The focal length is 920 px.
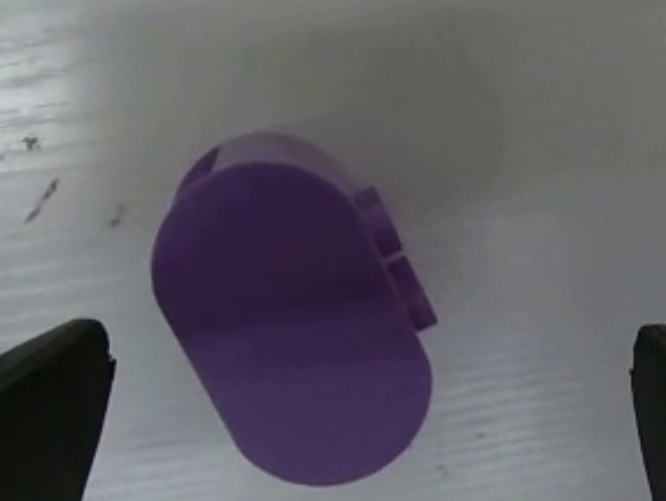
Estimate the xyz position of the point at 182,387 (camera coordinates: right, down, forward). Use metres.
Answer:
(-0.031, 0.029, 0.196)

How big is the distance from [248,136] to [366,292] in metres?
0.042

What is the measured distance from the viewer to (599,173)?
188 mm

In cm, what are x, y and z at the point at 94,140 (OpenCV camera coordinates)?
(-4.6, -2.1, 18.0)

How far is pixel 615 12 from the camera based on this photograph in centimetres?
17.9

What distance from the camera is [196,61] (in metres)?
0.177

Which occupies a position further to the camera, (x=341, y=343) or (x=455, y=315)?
(x=455, y=315)

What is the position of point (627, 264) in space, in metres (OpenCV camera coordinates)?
(0.064, 0.003, 0.194)

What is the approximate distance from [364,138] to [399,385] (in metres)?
0.051

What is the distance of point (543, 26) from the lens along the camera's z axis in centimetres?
17.9

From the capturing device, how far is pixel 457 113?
0.183 m

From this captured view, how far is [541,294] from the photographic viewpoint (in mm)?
195

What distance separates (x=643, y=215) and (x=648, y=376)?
0.061m

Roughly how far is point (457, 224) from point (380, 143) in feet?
0.078

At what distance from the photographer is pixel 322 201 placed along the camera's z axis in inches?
5.96

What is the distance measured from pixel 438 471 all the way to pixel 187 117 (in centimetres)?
9.5

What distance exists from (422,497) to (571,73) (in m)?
0.099

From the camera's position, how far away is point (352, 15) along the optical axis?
17.6 cm

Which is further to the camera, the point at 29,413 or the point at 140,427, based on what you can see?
the point at 140,427

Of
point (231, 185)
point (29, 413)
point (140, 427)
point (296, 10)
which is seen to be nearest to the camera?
point (29, 413)

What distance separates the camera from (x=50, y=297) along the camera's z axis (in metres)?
0.188

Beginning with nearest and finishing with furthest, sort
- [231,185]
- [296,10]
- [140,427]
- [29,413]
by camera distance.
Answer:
[29,413]
[231,185]
[296,10]
[140,427]

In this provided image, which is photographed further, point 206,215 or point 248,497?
point 248,497
